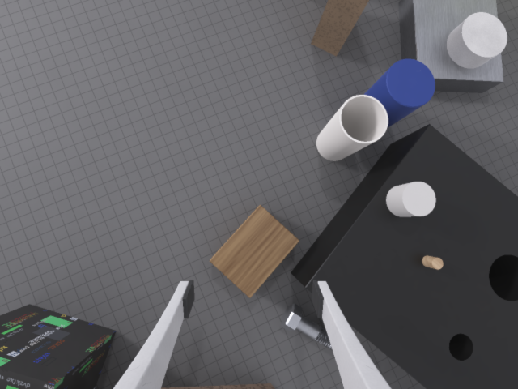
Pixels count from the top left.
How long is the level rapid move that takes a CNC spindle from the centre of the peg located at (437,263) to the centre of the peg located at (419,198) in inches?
1.8
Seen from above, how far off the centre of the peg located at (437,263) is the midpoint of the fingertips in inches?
4.9
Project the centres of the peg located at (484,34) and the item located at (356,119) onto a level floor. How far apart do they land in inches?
5.8
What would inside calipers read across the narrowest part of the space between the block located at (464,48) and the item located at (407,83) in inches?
1.1
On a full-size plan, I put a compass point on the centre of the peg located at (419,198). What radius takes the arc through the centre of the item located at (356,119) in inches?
2.5
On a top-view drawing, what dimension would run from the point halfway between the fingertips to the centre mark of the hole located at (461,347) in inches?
6.0
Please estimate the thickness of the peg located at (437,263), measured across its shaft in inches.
0.3
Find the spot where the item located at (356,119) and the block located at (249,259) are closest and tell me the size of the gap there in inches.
2.9
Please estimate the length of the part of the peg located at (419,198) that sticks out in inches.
0.8
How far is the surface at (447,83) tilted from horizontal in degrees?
89
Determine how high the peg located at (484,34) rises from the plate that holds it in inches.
0.7
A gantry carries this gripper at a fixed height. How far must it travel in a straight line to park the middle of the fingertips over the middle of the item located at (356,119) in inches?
5.4
